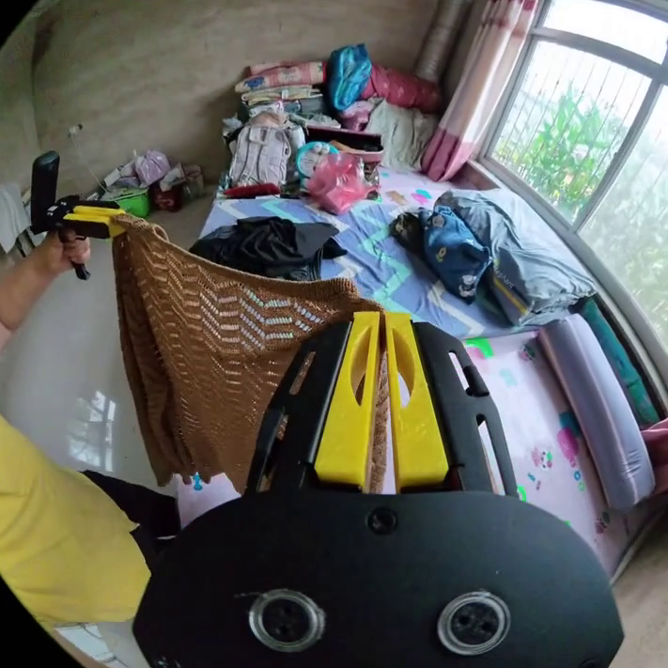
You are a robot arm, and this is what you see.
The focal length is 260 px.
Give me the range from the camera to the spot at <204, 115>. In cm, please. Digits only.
183.4
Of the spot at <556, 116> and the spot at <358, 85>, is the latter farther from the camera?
yes
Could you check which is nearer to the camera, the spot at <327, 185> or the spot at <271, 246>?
spot at <271, 246>
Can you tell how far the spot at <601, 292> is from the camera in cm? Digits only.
90.2
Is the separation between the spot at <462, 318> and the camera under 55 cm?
no
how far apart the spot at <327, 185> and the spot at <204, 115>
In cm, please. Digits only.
184.4
